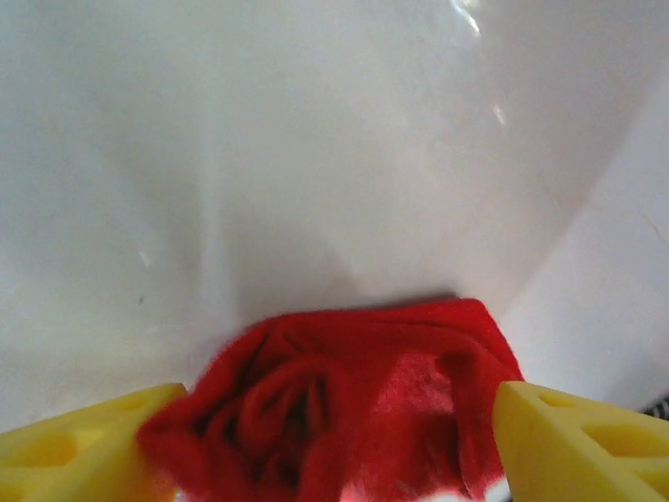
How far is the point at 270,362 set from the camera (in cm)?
9.7

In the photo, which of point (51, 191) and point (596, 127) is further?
point (596, 127)

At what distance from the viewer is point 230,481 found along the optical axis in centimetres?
8.4

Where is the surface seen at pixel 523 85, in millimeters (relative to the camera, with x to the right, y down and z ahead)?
(40, -35, 88)

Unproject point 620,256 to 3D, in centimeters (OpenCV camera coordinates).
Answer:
(9.5, 0.2, 13.5)

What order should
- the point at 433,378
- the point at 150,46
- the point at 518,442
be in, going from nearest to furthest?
the point at 150,46 → the point at 518,442 → the point at 433,378

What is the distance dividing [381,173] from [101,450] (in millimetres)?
71

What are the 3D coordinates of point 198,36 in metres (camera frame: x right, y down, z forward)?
(-0.021, -0.033, 0.063)

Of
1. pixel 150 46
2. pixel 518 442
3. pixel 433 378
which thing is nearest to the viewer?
pixel 150 46

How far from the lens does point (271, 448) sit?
9.1cm

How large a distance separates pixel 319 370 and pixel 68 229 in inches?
2.34

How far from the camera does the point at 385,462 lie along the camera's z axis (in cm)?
10.7

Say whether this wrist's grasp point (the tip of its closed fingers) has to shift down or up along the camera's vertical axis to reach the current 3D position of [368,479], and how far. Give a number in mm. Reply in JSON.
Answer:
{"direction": "down", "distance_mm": 24}

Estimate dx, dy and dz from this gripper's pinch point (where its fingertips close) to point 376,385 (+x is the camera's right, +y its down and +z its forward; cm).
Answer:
(0.9, -0.1, 0.9)

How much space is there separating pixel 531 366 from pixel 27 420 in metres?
0.16

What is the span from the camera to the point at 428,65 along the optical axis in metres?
0.08

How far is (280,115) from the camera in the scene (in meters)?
0.07

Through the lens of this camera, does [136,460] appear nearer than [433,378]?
Yes

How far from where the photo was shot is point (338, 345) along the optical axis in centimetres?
10.1

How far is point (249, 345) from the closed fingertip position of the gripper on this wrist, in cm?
2.5

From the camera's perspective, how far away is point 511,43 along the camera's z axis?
0.08m

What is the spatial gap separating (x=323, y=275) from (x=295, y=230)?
0.049 ft

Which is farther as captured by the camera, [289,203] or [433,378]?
[433,378]

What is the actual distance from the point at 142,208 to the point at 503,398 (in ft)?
0.27

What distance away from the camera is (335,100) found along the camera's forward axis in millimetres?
76

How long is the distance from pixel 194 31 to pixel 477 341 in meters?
0.10

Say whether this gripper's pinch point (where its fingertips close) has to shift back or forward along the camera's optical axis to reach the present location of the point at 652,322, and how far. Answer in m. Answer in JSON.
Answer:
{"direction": "forward", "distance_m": 0.076}
